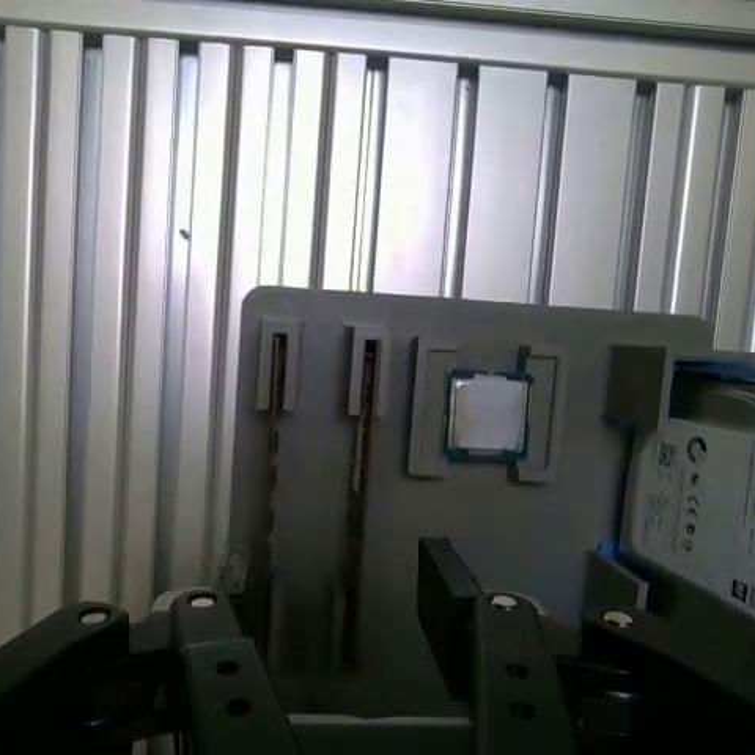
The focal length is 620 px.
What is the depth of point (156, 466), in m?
0.272
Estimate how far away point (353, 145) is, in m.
0.264
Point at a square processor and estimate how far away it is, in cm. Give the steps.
Position in the image: (489, 401)
Edges: (486, 460), (490, 373)
Size in the image = √((490 − 486)² + (460 − 373)²) = 87 px
Actual size ≈ 3.7 cm
Distance = focal length × actual size ÷ size in the image = 620 × 3.7 ÷ 87 = 26.4 cm
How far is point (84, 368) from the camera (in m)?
0.268
